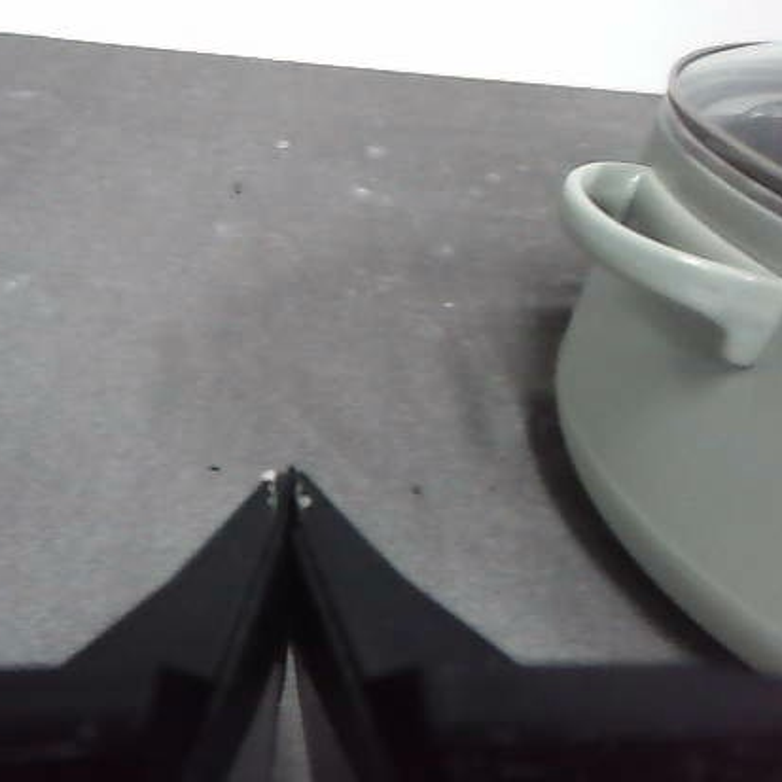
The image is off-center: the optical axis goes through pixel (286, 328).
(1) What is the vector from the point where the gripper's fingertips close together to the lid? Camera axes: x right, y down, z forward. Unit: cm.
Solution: (17.9, -9.6, 18.1)
